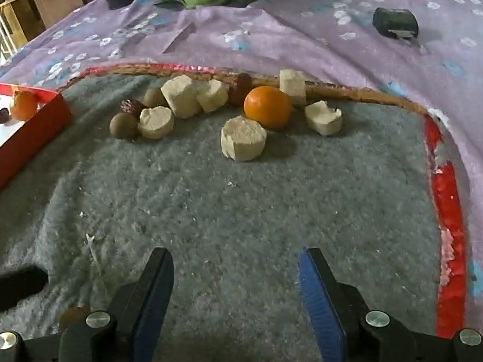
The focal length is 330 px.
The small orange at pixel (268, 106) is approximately 1.3 inches in width.
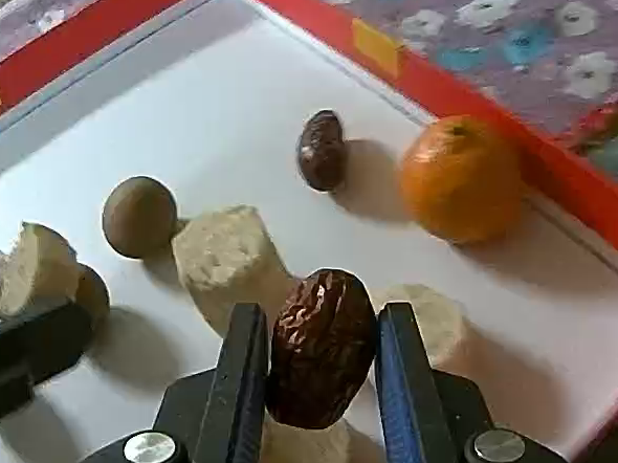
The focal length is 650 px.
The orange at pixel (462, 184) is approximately 1.2 inches in width.
